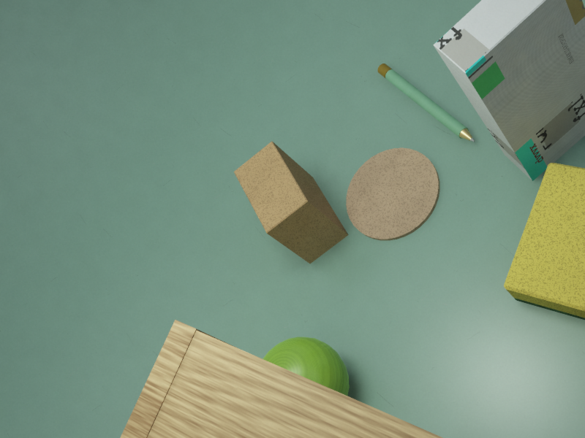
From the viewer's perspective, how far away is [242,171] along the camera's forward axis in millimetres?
726

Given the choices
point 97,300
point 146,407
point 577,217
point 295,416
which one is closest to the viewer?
point 295,416

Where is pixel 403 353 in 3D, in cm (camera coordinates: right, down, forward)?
(9.0, 11.0, 67.0)

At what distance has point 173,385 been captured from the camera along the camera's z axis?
1.132ft

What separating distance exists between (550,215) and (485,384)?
5.41 inches

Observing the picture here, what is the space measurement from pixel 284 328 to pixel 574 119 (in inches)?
11.93

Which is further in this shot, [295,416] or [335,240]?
[335,240]

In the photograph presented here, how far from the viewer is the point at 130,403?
79.0 cm

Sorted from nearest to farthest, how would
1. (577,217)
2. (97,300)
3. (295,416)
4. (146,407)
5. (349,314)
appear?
(295,416)
(146,407)
(577,217)
(349,314)
(97,300)

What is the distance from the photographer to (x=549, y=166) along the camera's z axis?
635 mm

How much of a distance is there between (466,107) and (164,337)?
0.359 m

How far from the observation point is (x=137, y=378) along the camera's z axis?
79.7 centimetres

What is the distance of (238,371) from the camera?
0.332 metres

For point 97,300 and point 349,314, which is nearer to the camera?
point 349,314

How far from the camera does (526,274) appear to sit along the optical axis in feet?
2.003

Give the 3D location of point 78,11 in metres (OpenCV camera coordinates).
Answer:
(-0.282, -0.275, 1.084)

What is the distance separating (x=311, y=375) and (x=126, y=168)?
0.393 m

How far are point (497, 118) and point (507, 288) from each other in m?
0.128

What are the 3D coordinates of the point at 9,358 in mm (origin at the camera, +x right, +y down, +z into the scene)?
(-310, 152, 897)

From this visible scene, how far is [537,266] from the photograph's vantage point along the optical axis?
1.998ft

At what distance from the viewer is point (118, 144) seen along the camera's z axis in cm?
94.2

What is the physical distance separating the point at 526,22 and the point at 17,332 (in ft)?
2.101

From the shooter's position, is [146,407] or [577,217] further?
[577,217]
